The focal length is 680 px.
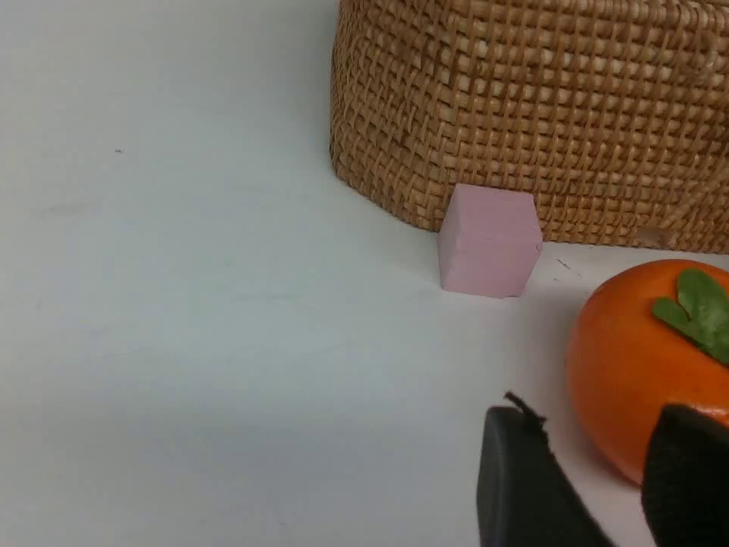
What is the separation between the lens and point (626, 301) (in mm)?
252

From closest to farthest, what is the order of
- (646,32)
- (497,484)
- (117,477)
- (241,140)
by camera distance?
1. (497,484)
2. (117,477)
3. (646,32)
4. (241,140)

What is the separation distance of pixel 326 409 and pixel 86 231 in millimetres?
135

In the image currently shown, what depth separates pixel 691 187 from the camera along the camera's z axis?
33.0 cm

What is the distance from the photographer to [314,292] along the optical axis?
0.963ft

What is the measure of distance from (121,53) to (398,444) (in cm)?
30.8

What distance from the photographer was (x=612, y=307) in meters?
0.253

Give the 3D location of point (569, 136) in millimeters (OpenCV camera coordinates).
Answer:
(88, -59, 303)

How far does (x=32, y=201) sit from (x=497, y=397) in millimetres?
219

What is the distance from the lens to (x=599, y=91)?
0.291m

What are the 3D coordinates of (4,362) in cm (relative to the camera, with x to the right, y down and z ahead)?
(-12.8, 3.2, 23.8)

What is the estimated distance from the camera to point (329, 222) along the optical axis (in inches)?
13.06

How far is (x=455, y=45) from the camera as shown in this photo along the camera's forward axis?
277 millimetres

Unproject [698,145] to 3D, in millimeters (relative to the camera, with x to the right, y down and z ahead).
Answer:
(147, -56, 314)

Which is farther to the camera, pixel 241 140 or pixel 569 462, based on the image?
pixel 241 140

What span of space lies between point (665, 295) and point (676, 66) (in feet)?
0.326

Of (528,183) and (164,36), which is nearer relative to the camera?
(528,183)

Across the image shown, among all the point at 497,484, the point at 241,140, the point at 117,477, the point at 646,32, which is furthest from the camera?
the point at 241,140

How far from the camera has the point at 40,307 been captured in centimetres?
25.9

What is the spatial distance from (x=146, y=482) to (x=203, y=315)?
2.97 inches

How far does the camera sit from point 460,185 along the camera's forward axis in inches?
12.34

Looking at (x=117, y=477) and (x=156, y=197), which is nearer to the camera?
(x=117, y=477)

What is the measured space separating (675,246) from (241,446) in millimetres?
245
